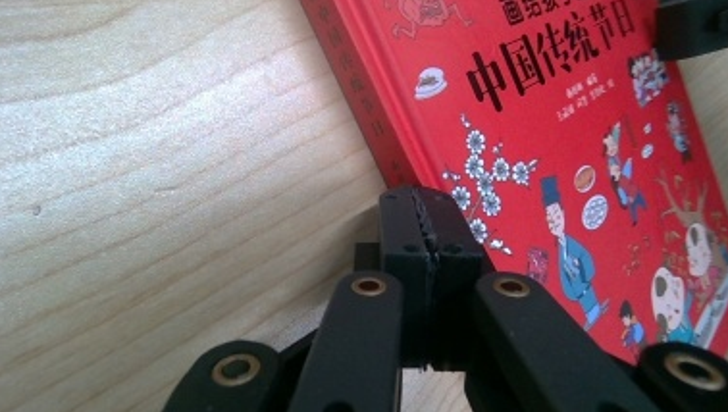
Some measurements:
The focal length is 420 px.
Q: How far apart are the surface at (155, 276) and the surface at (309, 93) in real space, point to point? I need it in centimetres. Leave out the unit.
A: 5.2
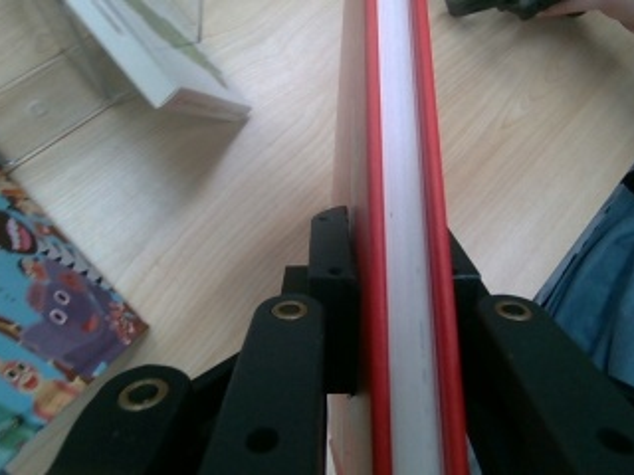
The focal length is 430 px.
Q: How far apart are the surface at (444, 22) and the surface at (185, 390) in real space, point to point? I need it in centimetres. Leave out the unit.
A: 42.0
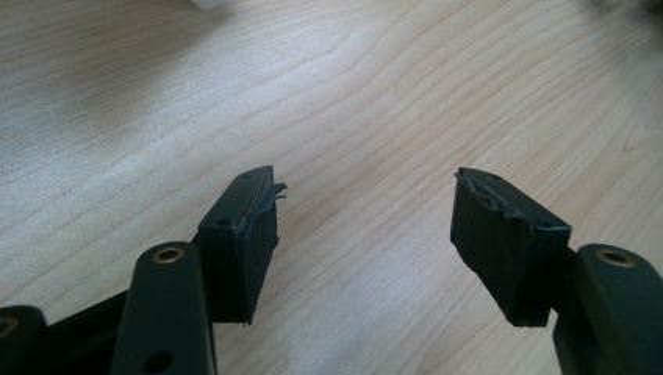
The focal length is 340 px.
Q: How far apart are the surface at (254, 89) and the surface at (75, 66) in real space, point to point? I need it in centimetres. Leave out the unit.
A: 5.3
